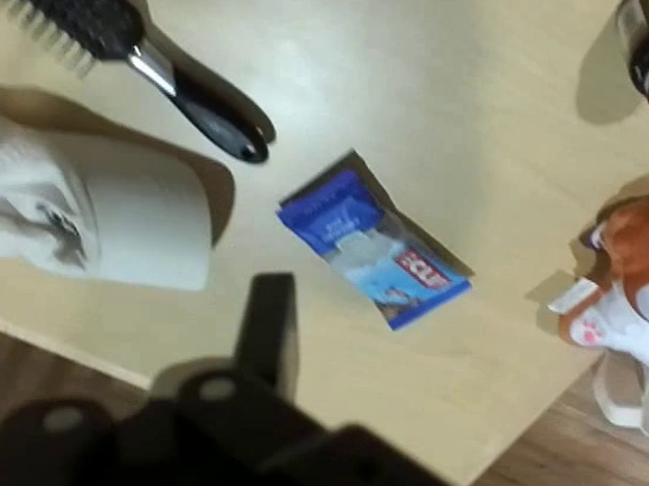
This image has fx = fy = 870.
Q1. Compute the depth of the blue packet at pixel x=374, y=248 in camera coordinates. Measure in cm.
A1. 61.1 cm

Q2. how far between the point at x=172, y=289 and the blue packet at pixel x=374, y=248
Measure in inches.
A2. 6.9 in

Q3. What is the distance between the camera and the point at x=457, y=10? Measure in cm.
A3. 51.6 cm

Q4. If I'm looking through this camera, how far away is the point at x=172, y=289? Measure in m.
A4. 0.691 m

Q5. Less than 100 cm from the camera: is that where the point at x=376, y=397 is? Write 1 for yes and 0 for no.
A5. 1

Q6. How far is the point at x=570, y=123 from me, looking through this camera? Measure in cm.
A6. 55.0 cm

